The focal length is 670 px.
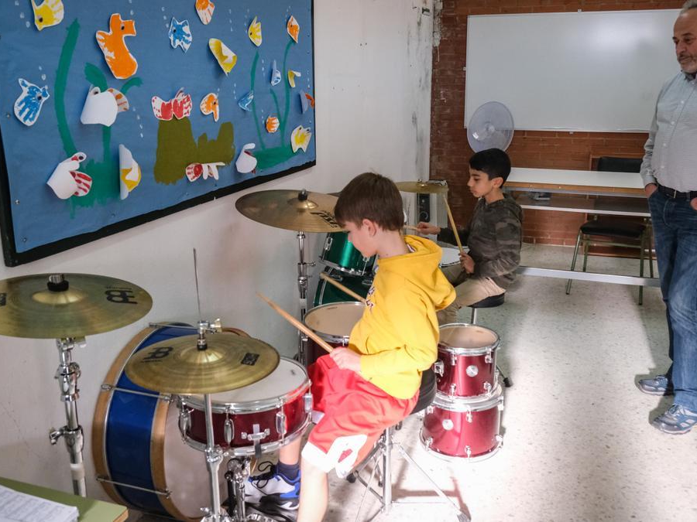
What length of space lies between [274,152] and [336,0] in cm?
112

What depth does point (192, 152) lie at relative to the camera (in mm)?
2333

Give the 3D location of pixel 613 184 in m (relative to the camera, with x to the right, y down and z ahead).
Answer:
(1.79, -0.52, 4.47)

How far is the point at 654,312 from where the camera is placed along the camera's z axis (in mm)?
4261

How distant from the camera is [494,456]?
8.64ft

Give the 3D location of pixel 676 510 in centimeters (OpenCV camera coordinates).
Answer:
(113, 86, 229)

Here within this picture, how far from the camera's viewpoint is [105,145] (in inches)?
75.6

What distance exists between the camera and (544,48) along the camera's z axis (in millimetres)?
5545

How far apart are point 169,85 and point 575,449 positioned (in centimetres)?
206

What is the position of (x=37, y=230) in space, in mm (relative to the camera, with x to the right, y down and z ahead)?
(-794, -77, 1722)

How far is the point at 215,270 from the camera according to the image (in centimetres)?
258

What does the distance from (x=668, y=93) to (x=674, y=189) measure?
43cm

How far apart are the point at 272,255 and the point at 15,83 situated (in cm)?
157

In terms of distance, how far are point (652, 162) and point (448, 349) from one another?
4.27 feet

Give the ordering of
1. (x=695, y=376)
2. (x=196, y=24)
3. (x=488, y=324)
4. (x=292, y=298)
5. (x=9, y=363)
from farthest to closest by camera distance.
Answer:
(x=488, y=324), (x=292, y=298), (x=695, y=376), (x=196, y=24), (x=9, y=363)

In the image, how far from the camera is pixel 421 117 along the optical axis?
18.6 ft

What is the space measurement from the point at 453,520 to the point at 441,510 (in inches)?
2.4

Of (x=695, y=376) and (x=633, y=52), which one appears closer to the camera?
(x=695, y=376)

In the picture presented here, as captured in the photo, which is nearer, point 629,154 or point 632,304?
point 632,304

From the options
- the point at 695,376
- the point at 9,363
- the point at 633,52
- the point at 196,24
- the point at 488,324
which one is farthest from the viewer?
the point at 633,52

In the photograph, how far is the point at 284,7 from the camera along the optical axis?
2863 millimetres

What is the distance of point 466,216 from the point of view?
20.1 ft

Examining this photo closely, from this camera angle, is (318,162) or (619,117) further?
(619,117)
